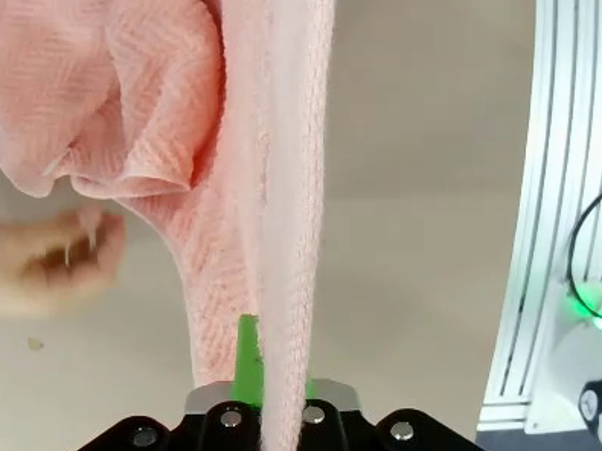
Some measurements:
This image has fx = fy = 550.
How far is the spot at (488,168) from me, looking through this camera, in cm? Approx. 50.2 cm.
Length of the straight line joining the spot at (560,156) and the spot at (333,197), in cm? Approx. 32.5 cm.
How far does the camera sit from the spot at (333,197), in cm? Approx. 50.9 cm.
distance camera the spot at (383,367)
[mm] Approx. 560 mm.
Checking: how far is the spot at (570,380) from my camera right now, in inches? Approx. 25.8 in.
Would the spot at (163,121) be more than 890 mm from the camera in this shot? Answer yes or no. No.
